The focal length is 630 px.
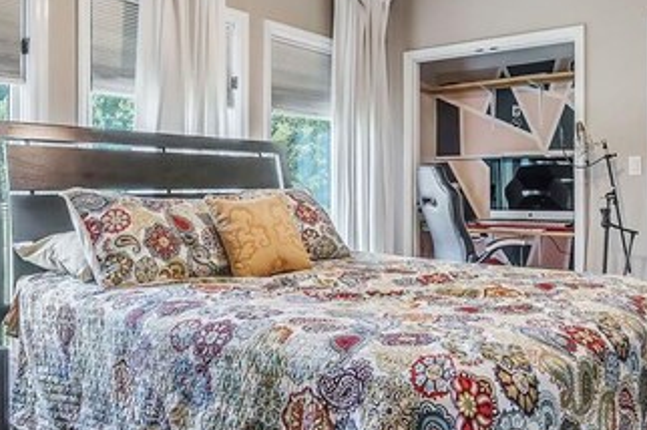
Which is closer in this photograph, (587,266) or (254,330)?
(254,330)

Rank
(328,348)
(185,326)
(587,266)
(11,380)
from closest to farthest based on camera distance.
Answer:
1. (328,348)
2. (185,326)
3. (11,380)
4. (587,266)

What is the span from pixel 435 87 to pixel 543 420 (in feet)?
16.0

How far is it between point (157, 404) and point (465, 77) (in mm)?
4722

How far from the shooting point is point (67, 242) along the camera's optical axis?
2.50 m

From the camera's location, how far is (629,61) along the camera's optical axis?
12.6 ft

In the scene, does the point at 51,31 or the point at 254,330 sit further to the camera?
the point at 51,31

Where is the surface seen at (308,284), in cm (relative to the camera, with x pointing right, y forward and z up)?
(-5, 232, -25)

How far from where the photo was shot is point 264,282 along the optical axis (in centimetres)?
237

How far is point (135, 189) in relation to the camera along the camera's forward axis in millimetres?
3037

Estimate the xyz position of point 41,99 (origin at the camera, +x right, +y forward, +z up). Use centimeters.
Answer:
(-125, 289, 52)

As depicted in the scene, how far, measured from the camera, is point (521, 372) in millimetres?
1260

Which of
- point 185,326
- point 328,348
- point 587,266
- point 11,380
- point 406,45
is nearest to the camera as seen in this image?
point 328,348

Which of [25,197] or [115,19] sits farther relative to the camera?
[115,19]

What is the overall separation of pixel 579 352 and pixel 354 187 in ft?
10.2

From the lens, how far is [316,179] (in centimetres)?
448

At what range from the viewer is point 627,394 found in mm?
1564

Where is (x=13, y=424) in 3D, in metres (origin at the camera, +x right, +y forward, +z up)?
(-1.10, 2.40, -0.74)

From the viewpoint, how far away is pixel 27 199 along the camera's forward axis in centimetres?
269

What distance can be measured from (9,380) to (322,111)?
2726 millimetres

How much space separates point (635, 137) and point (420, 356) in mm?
3193

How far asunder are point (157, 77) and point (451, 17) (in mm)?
2449

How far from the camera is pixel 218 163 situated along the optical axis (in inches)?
134
